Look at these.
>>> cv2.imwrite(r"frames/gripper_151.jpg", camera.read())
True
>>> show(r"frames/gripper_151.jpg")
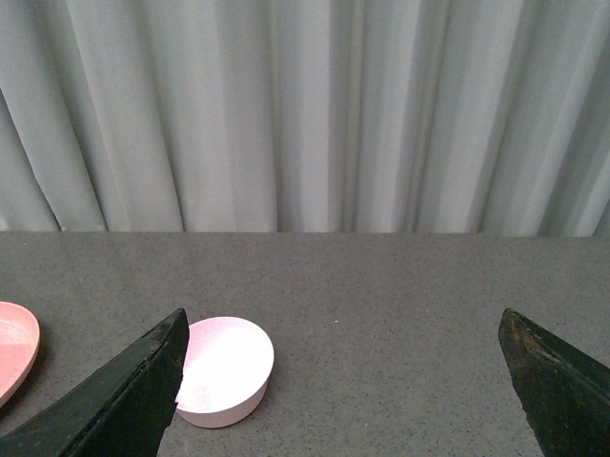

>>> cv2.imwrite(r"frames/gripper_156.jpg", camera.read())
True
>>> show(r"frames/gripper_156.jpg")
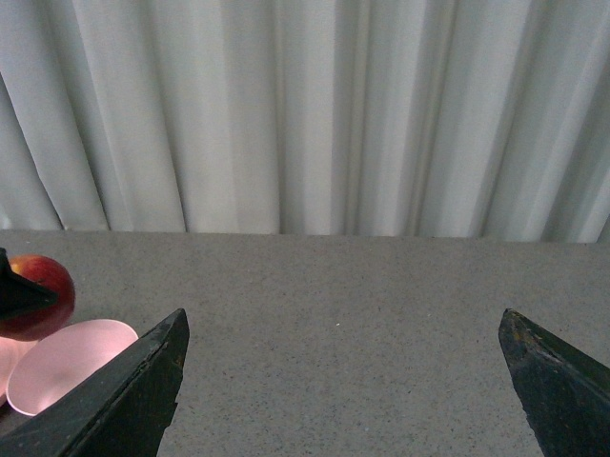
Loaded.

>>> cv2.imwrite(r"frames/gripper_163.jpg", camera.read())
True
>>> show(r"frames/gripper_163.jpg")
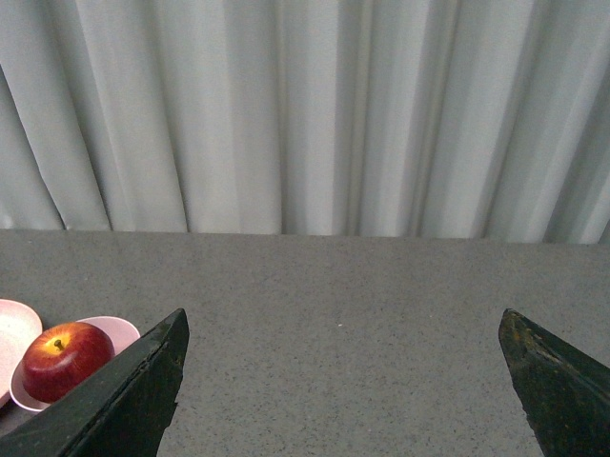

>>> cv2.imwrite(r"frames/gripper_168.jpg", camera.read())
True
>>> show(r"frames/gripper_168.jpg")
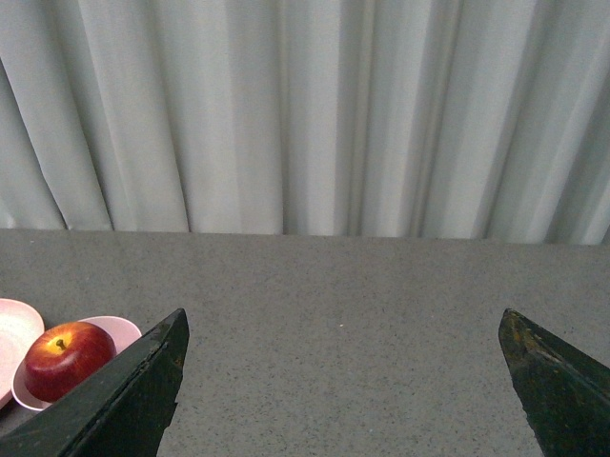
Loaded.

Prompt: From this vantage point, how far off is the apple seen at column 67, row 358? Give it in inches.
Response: 13.8 in

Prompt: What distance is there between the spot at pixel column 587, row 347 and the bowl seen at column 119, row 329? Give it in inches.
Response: 22.5 in

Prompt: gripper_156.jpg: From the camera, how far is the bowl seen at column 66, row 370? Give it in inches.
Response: 16.4 in

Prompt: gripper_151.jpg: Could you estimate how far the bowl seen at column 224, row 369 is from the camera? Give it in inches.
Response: 17.2 in

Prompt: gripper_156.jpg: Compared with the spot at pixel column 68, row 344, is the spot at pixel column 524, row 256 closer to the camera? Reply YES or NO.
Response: NO

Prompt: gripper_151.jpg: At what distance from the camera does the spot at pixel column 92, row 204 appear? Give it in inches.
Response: 26.6 in

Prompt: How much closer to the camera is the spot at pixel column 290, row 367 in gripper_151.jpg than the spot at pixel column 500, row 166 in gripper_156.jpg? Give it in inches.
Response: 9.9 in

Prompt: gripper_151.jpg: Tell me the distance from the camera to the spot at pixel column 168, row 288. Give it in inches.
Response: 22.4 in

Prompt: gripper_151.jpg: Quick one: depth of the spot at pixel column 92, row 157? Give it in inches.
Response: 25.1 in

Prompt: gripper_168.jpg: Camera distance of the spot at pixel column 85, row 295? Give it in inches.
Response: 21.8 in

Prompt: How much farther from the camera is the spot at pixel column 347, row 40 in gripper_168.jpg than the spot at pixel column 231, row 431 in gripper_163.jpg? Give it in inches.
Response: 6.5 in

